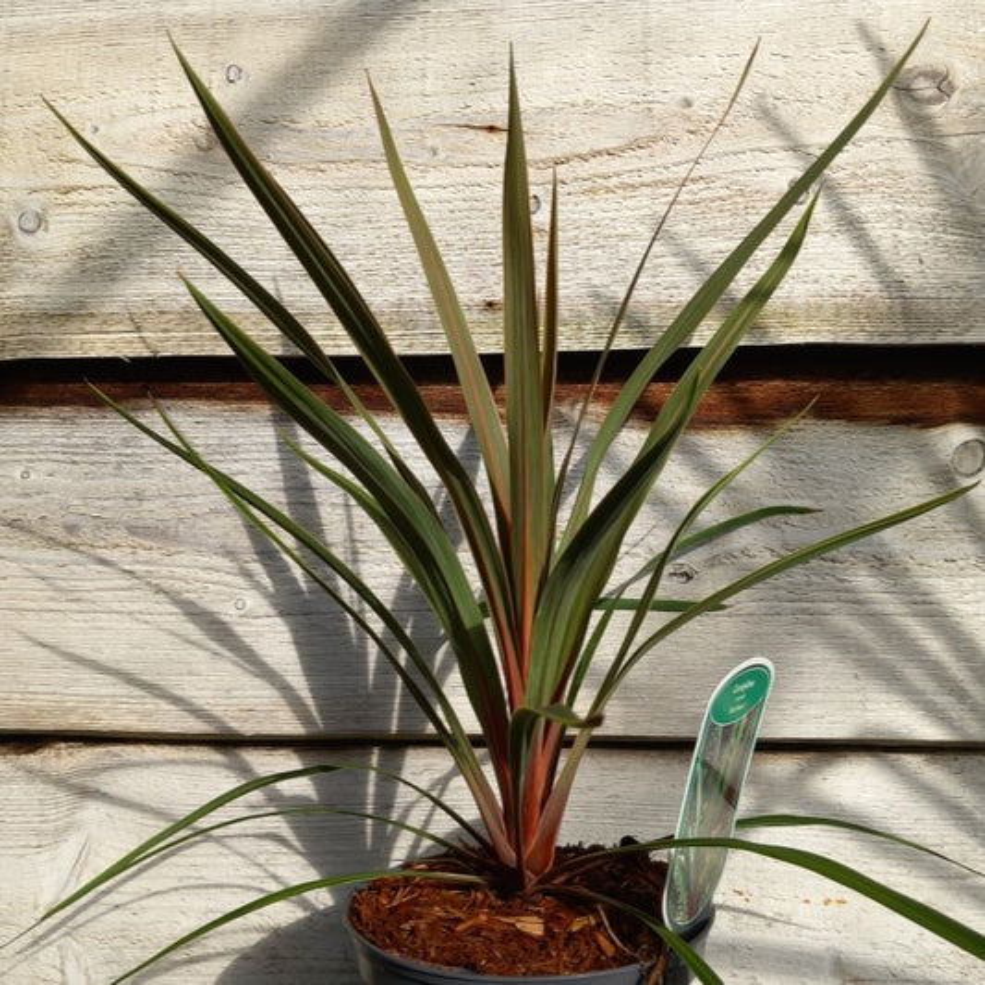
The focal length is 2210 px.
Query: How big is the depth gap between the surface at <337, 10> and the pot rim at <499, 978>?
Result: about 22.8 centimeters
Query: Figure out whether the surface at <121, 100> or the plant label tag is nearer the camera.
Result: the plant label tag
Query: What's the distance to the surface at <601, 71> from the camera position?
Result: about 105.9 centimeters
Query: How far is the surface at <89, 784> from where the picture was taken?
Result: about 110.4 centimeters
